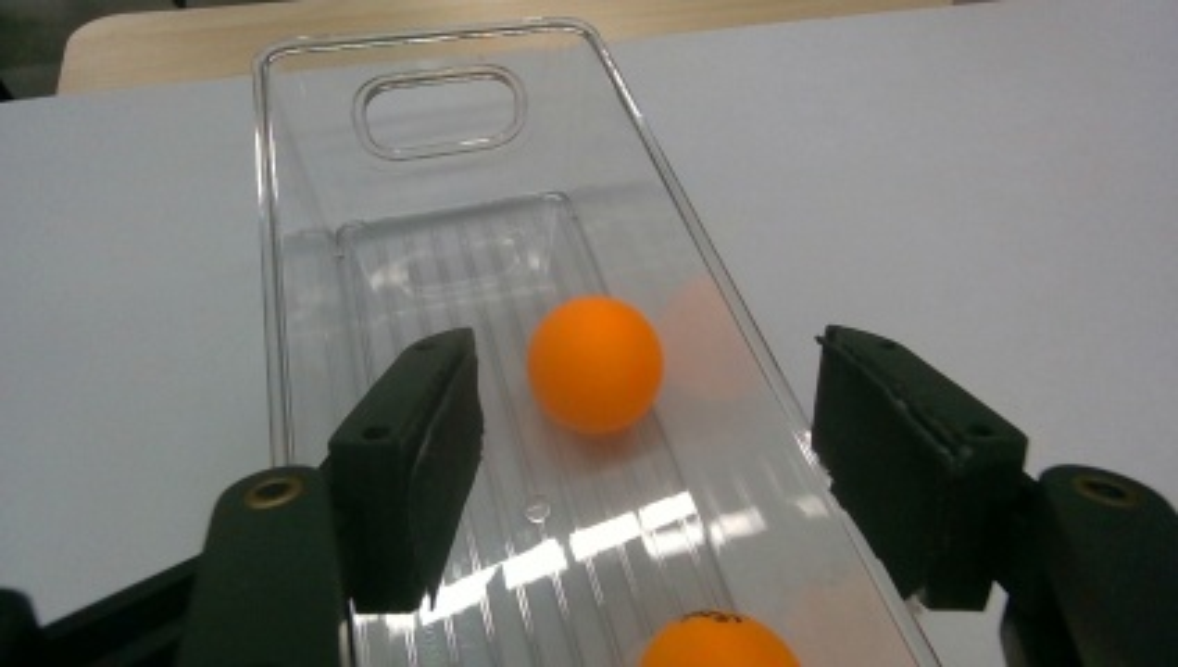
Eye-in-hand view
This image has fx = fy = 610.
Q1. Estimate the orange ball seen at (595, 354)'s real width, not how big it looks in the image. In centimetres, please. No need to be exact.
A1. 4 centimetres

Q2. How far is the orange ball seen at (595, 354) from me, looking through this camera?
1: 24 centimetres
2: 16 centimetres
A2. 2: 16 centimetres

